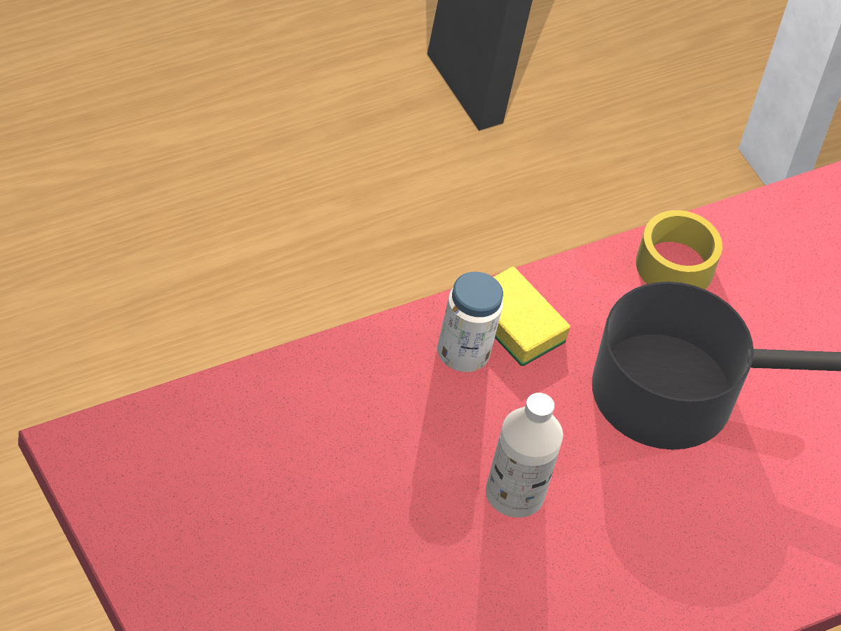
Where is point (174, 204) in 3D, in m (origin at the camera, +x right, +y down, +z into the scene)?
(-0.393, -0.177, 4.652)

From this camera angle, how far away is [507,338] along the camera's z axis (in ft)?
10.961

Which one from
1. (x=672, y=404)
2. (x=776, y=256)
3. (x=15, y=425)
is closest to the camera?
(x=672, y=404)

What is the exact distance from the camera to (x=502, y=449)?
3144 millimetres

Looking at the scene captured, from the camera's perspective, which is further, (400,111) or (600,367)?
(400,111)

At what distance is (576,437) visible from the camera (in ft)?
10.800

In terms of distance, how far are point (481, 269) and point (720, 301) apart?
4.450 feet

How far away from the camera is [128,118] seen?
15.587ft

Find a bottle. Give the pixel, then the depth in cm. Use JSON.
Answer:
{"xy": [525, 458], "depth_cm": 312.6}

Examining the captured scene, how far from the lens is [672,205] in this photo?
4.798m

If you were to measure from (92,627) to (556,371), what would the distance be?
3.546 ft

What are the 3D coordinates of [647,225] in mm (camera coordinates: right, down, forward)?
(267, -106, 3440)

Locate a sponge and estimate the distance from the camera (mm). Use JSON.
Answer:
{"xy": [527, 320], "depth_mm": 3347}

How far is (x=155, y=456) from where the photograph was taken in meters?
3.196

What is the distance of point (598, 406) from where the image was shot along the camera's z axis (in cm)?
332.0

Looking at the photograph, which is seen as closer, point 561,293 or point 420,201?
point 561,293

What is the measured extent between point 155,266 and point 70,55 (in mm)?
461

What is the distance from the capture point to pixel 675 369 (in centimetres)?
336.7

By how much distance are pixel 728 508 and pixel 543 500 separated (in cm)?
21.3
